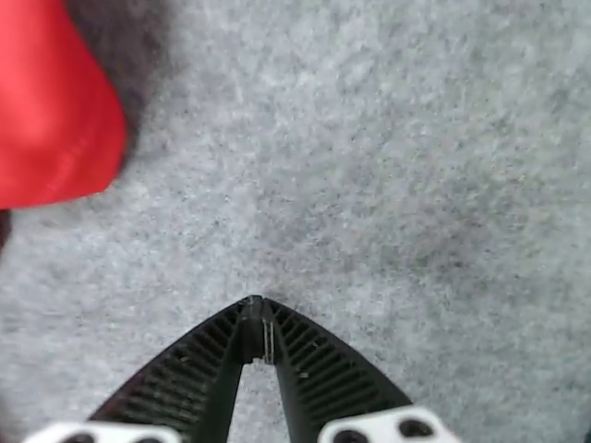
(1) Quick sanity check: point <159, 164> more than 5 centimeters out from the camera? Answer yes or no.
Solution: yes
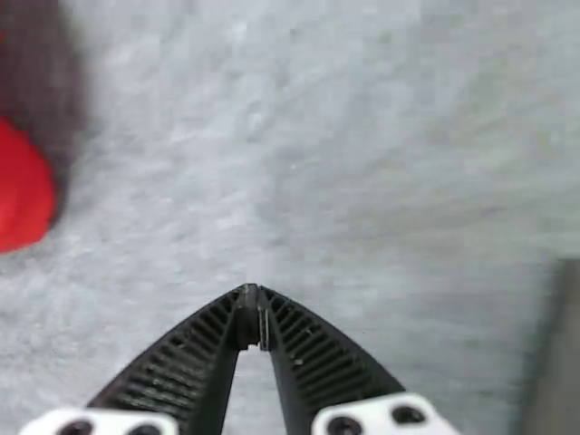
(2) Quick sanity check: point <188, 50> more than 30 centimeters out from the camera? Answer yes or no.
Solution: no
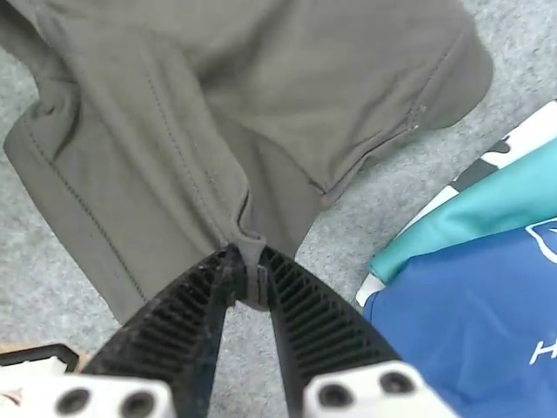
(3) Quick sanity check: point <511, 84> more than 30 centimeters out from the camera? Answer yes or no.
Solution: no
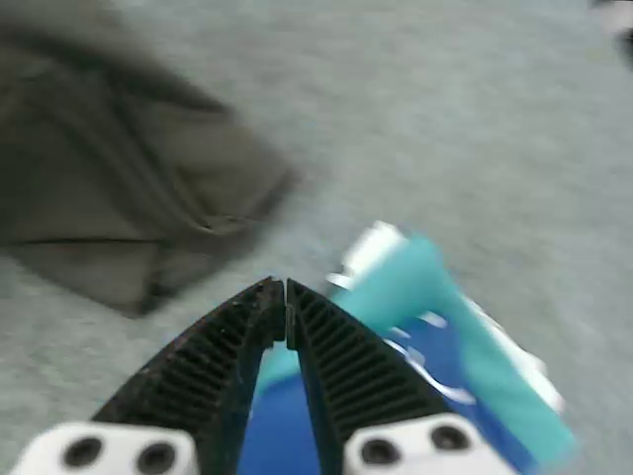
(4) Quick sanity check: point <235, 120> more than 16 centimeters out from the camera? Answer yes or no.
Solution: yes
